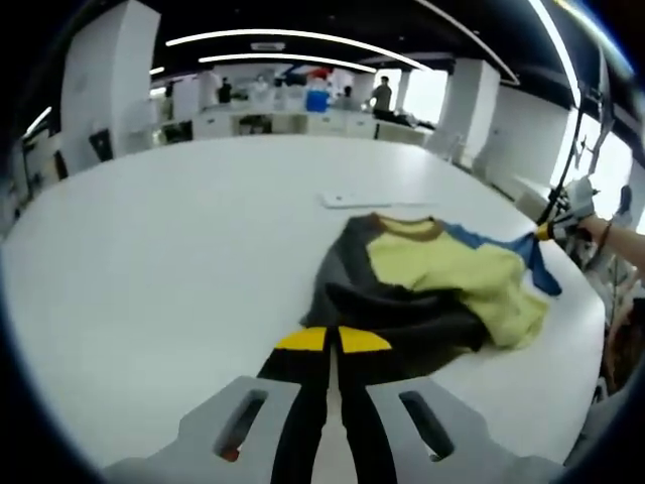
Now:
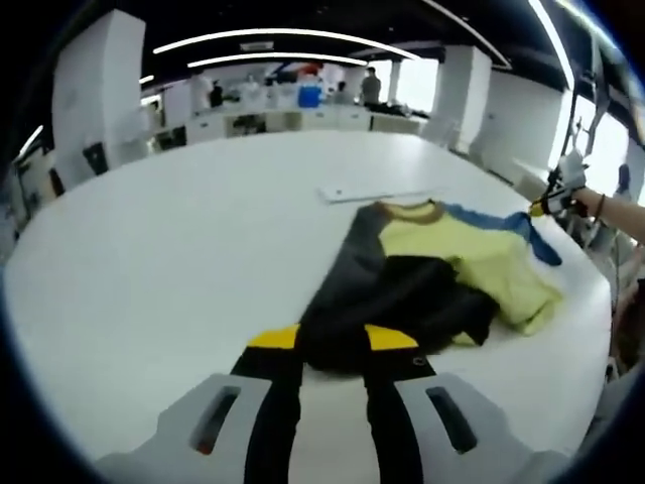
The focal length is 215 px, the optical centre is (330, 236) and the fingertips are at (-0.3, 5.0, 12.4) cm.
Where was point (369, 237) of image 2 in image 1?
[356, 248]
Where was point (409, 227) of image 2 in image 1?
[403, 242]
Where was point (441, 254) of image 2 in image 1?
[435, 271]
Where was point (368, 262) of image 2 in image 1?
[354, 272]
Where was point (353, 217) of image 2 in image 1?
[343, 226]
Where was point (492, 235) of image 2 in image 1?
[489, 253]
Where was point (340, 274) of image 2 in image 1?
[325, 280]
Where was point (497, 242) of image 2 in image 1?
[491, 261]
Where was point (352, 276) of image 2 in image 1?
[337, 283]
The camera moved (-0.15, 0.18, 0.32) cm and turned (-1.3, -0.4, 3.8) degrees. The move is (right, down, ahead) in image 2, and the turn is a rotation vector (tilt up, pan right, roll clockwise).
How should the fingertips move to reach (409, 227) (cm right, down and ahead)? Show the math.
In image 1: (403, 242)
Lens distortion: small
Without the rotation = (403, 242) rotated by (1.3, 0.4, -3.8) degrees = (405, 232)
Shift in y = 232 − 227 = 5 px, too small to triangulate
Depth ≈ 29.5 cm
Right of the camera ≈ 11.5 cm
Down from the camera ≈ -1.3 cm
From the fingertips = (right, down, depth) − fingertips = (11.5, -1.3, 29.5) − (-0.3, 5.0, 12.4) = (11.8, -6.3, 17.1) cm
Between the fingers? no
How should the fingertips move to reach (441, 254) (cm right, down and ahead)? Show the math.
In image 1: (435, 271)
Lens distortion: small
Without the rotation = (435, 271) rotated by (1.3, 0.4, -3.8) degrees = (438, 259)
Shift in y = 259 − 254 = 5 px, too small to triangulate
Depth ≈ 25.3 cm
Right of the camera ≈ 14.6 cm
Down from the camera ≈ 2.3 cm
From the fingertips = (right, down, depth) − fingertips = (14.6, 2.3, 25.3) − (-0.3, 5.0, 12.4) = (14.9, -2.7, 12.9) cm
Between the fingers? no
